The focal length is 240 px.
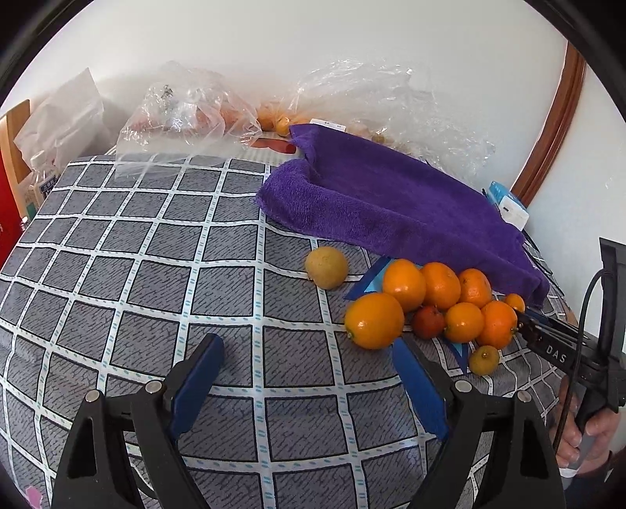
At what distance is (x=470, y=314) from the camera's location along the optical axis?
5.57 inches

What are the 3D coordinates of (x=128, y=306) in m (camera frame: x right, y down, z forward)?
(-0.105, 0.020, 0.109)

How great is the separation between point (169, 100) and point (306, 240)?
0.261 metres

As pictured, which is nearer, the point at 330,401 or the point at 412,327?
the point at 330,401

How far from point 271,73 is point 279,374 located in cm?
46.6

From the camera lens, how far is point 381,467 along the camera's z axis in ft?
0.280

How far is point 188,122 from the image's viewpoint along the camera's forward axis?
0.717ft

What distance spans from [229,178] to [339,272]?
14.1 centimetres

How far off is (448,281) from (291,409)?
13.7cm

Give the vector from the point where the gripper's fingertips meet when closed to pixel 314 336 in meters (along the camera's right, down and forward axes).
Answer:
(0.003, 0.001, 0.001)

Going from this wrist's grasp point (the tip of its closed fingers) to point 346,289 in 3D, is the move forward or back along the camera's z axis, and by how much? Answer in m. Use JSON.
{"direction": "forward", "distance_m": 0.031}

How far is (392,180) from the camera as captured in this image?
1.000ft

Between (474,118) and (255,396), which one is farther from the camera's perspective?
(474,118)

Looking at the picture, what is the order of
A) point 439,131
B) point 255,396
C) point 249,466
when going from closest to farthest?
point 249,466, point 255,396, point 439,131

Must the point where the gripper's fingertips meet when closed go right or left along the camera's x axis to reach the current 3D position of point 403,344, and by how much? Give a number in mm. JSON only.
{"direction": "right", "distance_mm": 43}

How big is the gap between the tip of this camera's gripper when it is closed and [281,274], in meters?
0.045

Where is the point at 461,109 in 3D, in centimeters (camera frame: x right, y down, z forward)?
(34.3, -36.5, 36.6)

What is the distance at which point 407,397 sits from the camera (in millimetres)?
115

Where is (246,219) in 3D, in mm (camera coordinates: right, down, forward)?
(-48, -40, 175)

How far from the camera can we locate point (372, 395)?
0.114m

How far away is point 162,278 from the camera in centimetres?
12.8

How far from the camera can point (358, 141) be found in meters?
0.304

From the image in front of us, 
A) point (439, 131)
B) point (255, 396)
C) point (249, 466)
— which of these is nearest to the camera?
point (249, 466)

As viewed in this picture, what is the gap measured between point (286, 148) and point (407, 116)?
0.255 metres

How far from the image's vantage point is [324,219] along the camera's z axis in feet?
0.586

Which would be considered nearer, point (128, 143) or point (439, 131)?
point (128, 143)

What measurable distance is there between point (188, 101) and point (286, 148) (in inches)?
6.08
